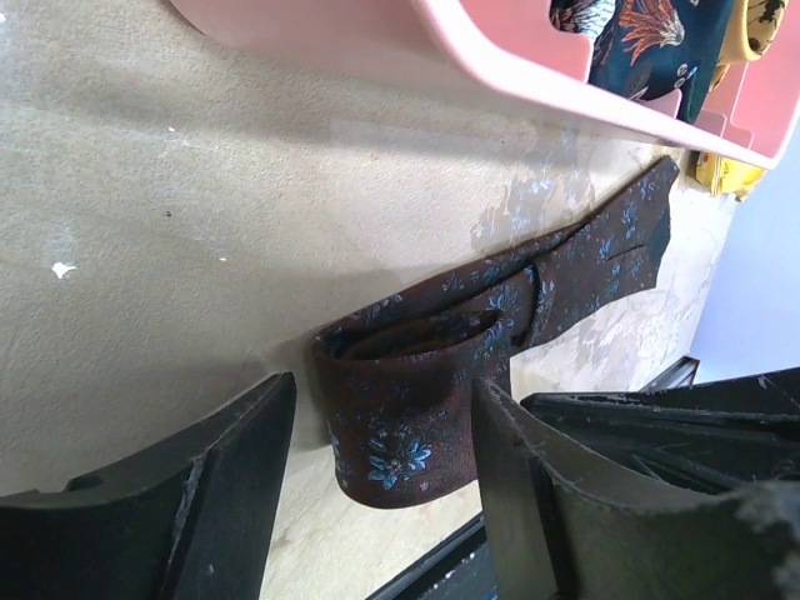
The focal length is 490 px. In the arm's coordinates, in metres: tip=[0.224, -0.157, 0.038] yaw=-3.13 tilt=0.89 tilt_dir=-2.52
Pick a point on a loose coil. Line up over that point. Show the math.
Loose coil: pixel (406, 431)
Where the gripper would land: (381, 384)
Gap right in the image ≈ 0.002 m
Gap up in the image ≈ -0.013 m
Image right, in the arm's axes = (cos(yaw), sin(yaw)) = (cos(-3.13), sin(-3.13)) = (-1.000, -0.012)
Image up, in the arm's axes = (-sin(yaw), cos(yaw)) = (0.012, -1.000)
Move = gap right · image right + gap up · image up = 0.002 · (-1.000, -0.012) + (-0.013) · (0.012, -1.000) = (-0.002, 0.013) m
Goal = tip + move = (0.224, -0.157) + (-0.002, 0.013) = (0.222, -0.144) m
Distance to move = √((-0.002)² + 0.013²) = 0.013 m
Lined up to begin with (within 0.02 m)? 0.013 < 0.02, so yes
